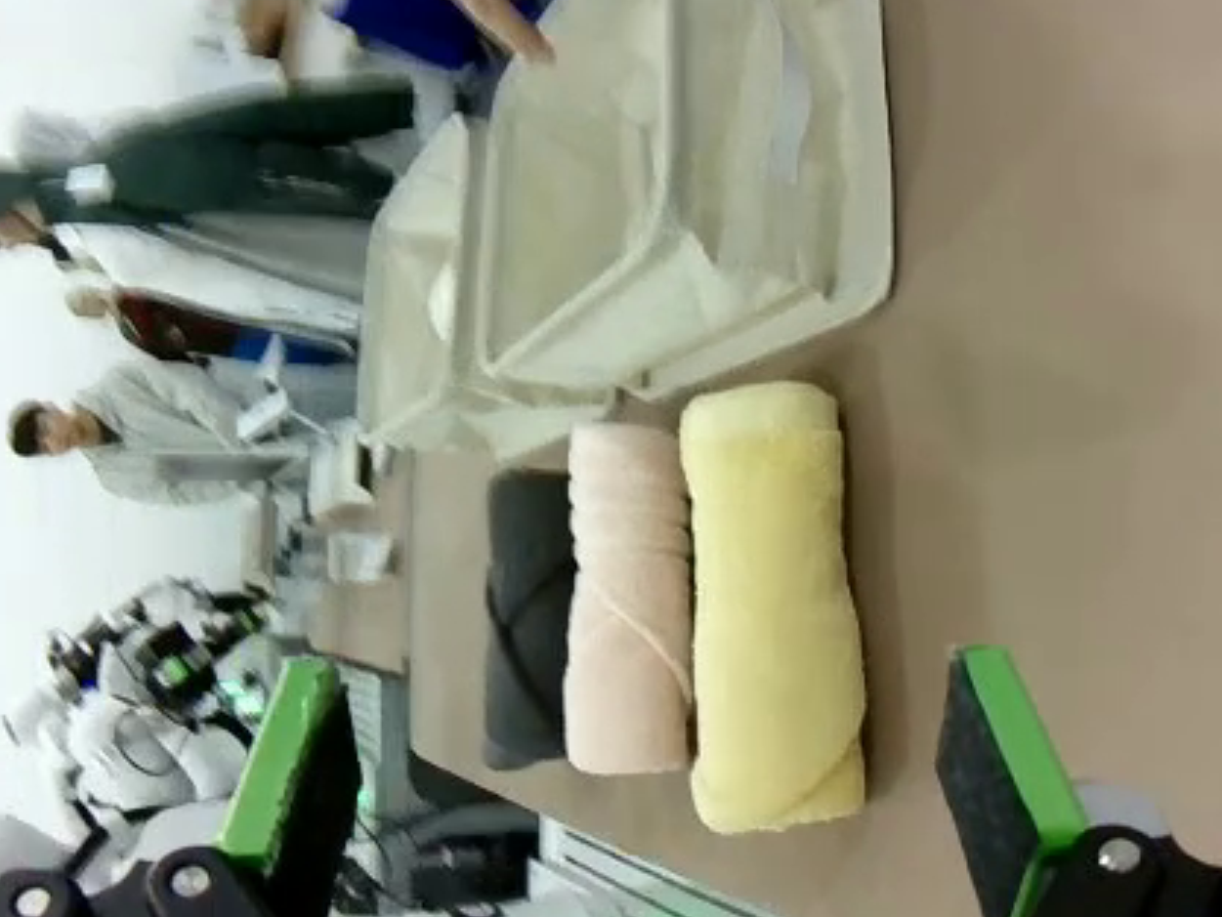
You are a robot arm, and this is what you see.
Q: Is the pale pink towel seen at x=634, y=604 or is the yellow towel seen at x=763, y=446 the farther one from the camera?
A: It's the pale pink towel.
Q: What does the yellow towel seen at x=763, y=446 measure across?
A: 7.4 centimetres or so.
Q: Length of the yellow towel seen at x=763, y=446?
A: I'd guess 20.9 centimetres.
